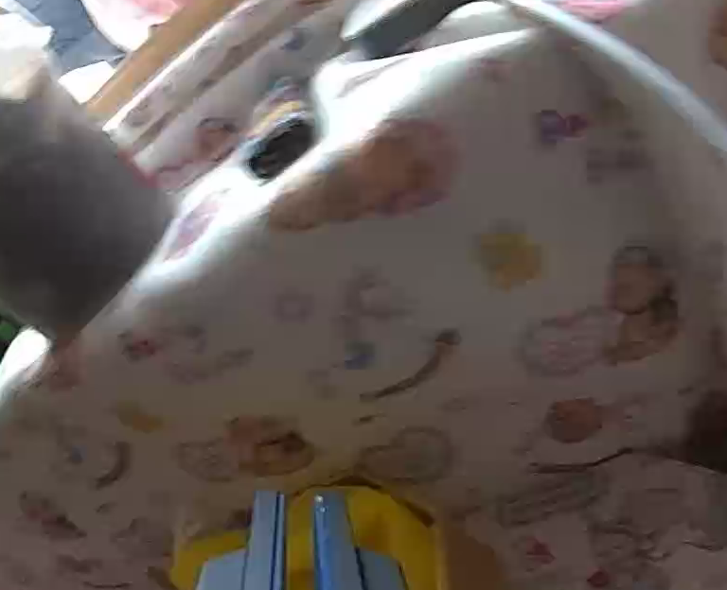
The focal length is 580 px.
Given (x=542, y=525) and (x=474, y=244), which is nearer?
(x=474, y=244)

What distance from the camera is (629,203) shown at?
0.452 feet

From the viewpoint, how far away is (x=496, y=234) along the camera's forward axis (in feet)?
0.462

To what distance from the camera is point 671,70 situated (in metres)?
0.106

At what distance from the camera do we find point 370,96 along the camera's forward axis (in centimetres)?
14.0

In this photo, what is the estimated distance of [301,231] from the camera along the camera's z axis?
14.1 centimetres

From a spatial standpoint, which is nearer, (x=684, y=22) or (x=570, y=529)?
(x=684, y=22)

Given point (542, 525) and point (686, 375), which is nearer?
point (686, 375)

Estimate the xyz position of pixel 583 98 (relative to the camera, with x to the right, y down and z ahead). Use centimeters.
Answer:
(5.1, -4.6, 12.2)

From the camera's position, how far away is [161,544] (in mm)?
236

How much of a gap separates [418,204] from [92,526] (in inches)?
8.24

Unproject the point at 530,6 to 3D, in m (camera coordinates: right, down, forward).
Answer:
(0.036, -0.062, 0.109)

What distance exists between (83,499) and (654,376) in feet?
0.756

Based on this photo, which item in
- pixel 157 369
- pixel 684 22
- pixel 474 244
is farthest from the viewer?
pixel 157 369

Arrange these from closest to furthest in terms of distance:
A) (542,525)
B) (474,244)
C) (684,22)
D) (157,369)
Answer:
1. (684,22)
2. (474,244)
3. (157,369)
4. (542,525)

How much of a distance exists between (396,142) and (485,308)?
1.97 inches

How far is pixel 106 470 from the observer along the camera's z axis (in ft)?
0.686

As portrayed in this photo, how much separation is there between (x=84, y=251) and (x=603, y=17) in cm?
16.8

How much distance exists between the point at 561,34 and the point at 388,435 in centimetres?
13.5

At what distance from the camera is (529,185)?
0.134 meters

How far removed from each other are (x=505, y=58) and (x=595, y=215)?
1.82 inches

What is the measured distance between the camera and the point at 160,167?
246mm

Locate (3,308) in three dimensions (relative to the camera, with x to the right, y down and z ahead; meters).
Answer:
(-0.138, 0.002, 0.193)
